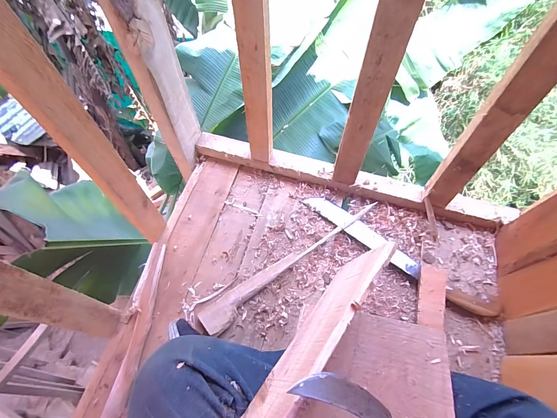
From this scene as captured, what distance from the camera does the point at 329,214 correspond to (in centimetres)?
67.2

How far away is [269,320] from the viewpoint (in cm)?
58.1

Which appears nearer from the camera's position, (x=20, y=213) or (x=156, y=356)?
(x=156, y=356)

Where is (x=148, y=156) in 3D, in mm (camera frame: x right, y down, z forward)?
(-728, -293, 1665)

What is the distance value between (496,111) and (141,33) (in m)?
0.55

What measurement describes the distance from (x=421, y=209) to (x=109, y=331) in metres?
0.69

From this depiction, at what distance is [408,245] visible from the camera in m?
0.65

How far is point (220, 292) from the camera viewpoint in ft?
1.98

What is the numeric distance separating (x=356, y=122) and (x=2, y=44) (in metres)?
0.47

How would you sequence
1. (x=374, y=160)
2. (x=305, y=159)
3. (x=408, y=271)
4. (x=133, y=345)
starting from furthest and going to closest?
1. (x=374, y=160)
2. (x=305, y=159)
3. (x=408, y=271)
4. (x=133, y=345)

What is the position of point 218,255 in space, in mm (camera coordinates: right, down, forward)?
(-130, 101, 641)

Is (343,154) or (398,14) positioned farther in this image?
(343,154)

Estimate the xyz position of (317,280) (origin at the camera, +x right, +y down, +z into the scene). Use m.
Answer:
(0.080, 0.148, 0.612)

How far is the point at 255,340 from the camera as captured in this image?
0.56m

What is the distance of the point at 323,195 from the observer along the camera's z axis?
0.70 metres

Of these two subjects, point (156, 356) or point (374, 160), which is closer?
point (156, 356)

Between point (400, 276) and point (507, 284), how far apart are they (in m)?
0.19

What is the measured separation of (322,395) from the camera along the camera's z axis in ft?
0.78

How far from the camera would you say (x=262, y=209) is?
0.69m

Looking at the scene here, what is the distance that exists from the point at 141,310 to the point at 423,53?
63.12 inches

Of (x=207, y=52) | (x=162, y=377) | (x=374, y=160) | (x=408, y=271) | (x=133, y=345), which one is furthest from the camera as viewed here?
(x=374, y=160)

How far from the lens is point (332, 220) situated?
66.2cm

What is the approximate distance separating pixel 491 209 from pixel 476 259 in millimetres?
119
